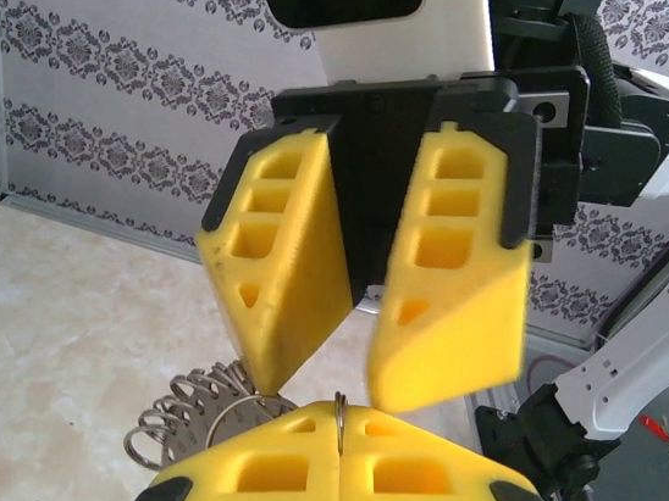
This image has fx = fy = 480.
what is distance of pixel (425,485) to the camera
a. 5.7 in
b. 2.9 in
b

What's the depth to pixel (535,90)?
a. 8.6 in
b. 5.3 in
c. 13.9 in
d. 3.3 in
b

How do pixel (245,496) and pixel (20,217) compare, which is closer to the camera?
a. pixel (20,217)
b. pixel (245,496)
b

